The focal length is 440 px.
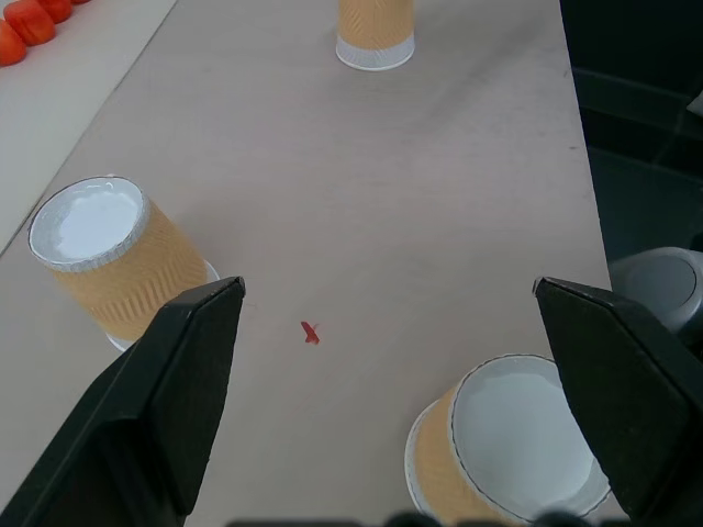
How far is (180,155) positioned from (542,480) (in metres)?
0.32

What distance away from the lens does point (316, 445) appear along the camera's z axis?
0.718 ft

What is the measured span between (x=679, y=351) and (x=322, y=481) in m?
0.18

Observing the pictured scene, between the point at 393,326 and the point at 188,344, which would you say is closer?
the point at 188,344

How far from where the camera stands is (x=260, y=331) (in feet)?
0.83

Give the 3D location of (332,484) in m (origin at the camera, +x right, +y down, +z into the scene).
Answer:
(-0.009, 0.106, 0.208)

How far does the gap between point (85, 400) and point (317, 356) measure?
0.610ft

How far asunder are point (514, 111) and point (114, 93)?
0.34m

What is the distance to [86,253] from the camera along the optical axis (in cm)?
18.8

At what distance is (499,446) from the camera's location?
0.451ft

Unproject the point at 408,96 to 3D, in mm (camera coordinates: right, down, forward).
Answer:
(47, -140, 357)

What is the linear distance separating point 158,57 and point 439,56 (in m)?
0.26

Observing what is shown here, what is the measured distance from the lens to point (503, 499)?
12.9cm

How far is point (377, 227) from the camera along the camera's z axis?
0.29m

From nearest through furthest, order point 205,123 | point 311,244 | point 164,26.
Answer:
point 311,244, point 205,123, point 164,26

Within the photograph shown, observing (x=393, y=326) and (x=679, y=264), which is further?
(x=679, y=264)

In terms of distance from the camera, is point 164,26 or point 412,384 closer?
point 412,384

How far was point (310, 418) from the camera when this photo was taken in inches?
8.90

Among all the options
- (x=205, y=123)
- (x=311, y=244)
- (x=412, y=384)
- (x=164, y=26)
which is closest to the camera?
(x=412, y=384)

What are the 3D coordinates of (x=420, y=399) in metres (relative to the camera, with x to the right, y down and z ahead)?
(0.036, 0.070, 0.227)

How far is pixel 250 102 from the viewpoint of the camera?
363 millimetres

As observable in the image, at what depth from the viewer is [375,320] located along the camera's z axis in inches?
9.99

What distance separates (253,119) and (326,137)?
66 millimetres
